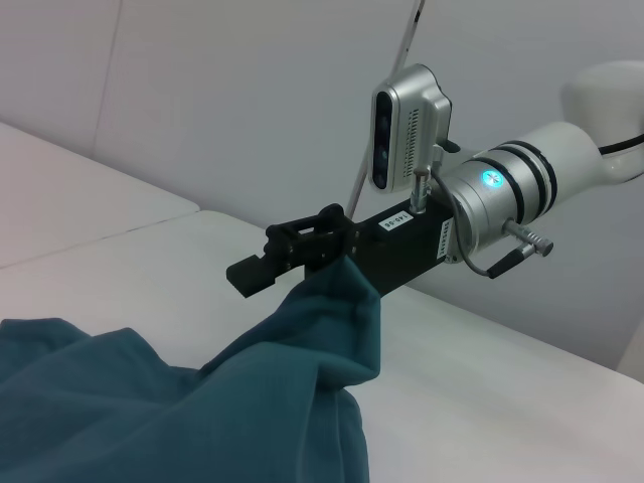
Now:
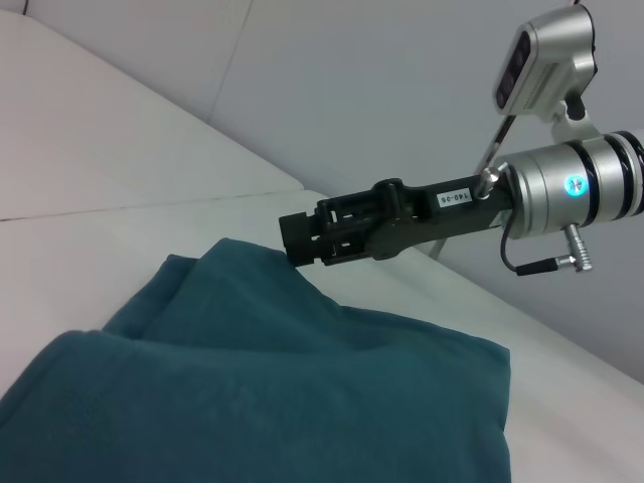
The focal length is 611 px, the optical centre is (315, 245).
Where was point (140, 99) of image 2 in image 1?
[15, 145]
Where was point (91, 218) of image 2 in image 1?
out of view
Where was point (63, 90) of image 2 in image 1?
out of view
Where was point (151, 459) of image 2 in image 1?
out of view
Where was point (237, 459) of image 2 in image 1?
out of view
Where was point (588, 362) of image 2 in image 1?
[489, 330]
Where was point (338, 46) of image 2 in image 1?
[209, 66]
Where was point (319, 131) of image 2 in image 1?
[205, 150]
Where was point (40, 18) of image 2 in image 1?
out of view
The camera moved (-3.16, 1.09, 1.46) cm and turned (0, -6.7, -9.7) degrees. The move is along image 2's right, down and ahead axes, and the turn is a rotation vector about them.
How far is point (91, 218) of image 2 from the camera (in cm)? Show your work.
Same point in image 1: out of view, so can't triangulate
Depth by eye ≈ 47.7 cm
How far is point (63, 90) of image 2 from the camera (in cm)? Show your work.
Same point in image 1: out of view, so can't triangulate
Depth by eye ≈ 74.6 cm
